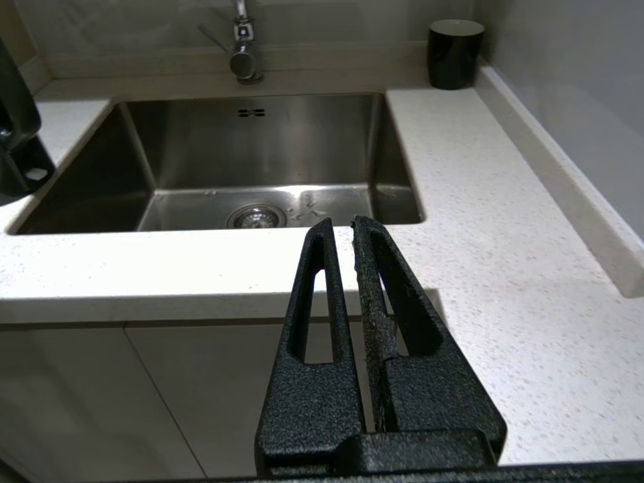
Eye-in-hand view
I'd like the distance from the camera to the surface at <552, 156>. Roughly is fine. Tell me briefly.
Somewhere near 54 centimeters.
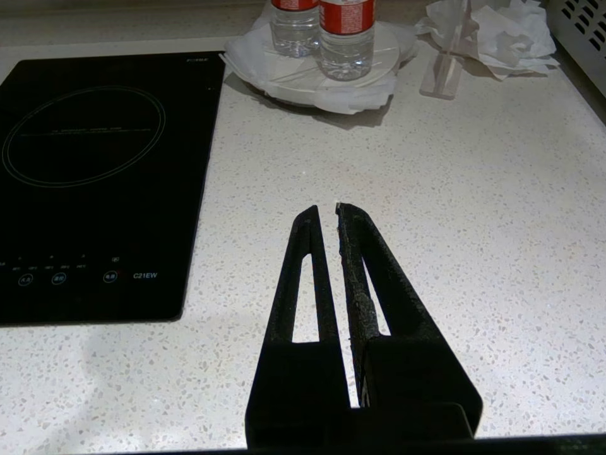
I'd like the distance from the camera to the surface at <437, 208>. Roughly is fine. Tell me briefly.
Somewhere near 41 centimeters.
